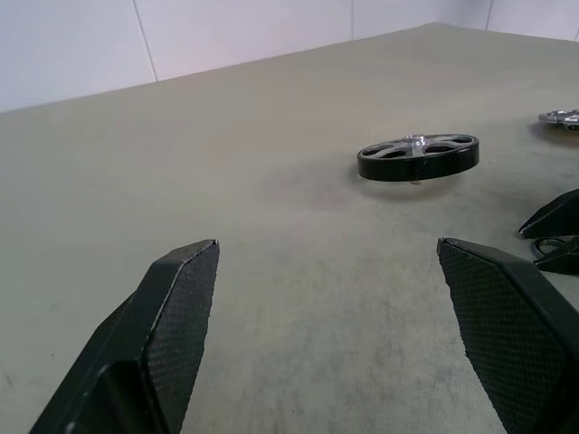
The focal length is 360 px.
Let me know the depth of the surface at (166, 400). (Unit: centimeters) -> Depth: 6.5 centimeters.
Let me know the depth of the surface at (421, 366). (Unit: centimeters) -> Depth: 13.5 centimeters.
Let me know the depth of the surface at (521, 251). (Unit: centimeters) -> Depth: 18.5 centimeters.
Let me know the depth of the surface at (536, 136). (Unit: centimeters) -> Depth: 29.2 centimeters.
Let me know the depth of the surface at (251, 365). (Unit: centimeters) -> Depth: 14.2 centimeters.
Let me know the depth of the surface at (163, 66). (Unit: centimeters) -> Depth: 60.0 centimeters.
